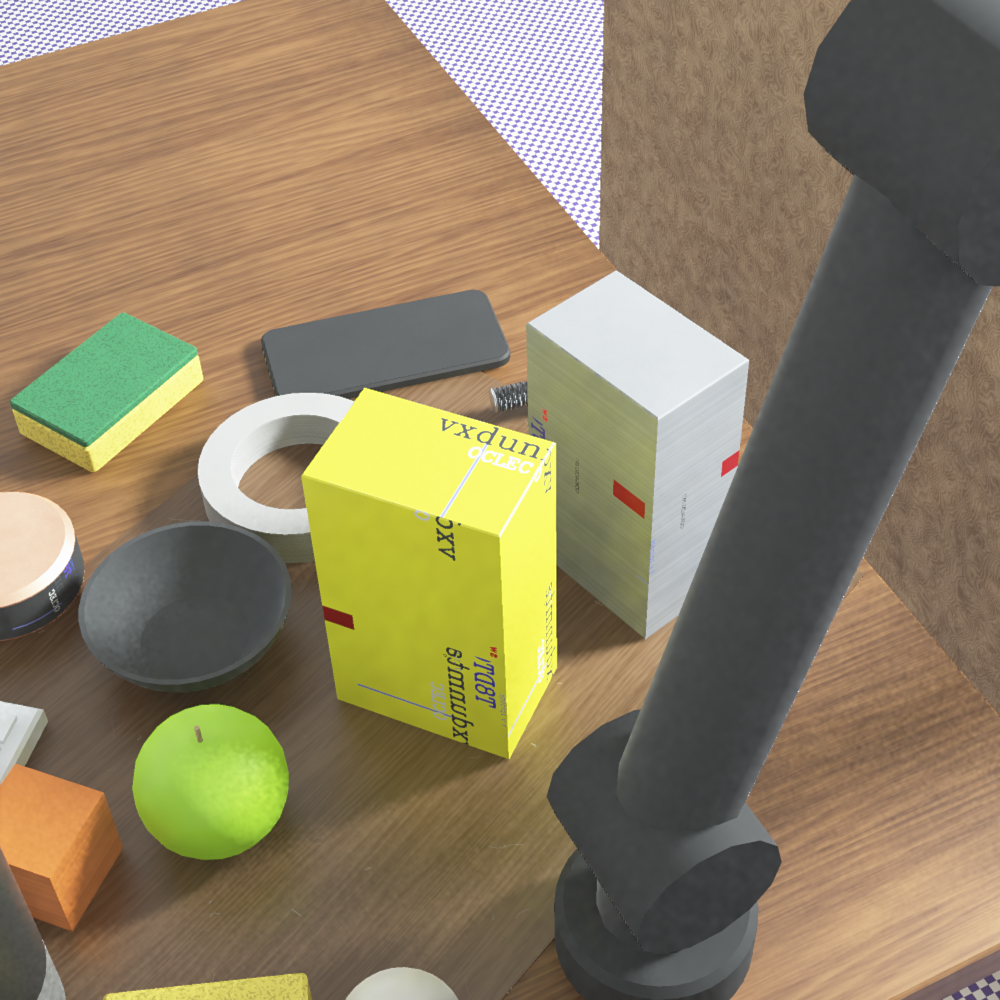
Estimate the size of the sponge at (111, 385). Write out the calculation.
Real span ~ 10.3 cm
Opposite edges: (42, 444), (171, 335)
Span in the image = sqrt((171 - 42)**2 + (444 - 335)**2) = 169 px
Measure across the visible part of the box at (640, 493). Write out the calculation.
Real span ~ 18.8 cm
Opposite edges: (636, 284), (643, 637)
Span in the image = sqrt((643 - 636)**2 + (637 - 284)**2) = 353 px
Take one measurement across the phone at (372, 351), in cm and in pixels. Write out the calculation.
Real span ~ 14.7 cm
Opposite edges: (269, 372), (500, 326)
Span in the image = sqrt((500 - 269)**2 + (372 - 326)**2) = 236 px
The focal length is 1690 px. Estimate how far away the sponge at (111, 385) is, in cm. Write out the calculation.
Depth = focal length * real span / span in the image = 1690 * 10.3 / 169 = 103.0 cm
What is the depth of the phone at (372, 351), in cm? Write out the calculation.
Depth = focal length * real span / span in the image = 1690 * 14.7 / 236 = 105.3 cm
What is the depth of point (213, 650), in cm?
89.5
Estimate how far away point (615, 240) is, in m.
1.69
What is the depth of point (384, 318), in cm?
106.9
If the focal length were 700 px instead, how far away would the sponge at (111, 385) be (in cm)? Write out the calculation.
Depth = focal length * real span / span in the image = 700 * 10.3 / 169 = 42.7 cm
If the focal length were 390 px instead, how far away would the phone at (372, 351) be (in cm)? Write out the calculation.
Depth = focal length * real span / span in the image = 390 * 14.7 / 236 = 24.3 cm
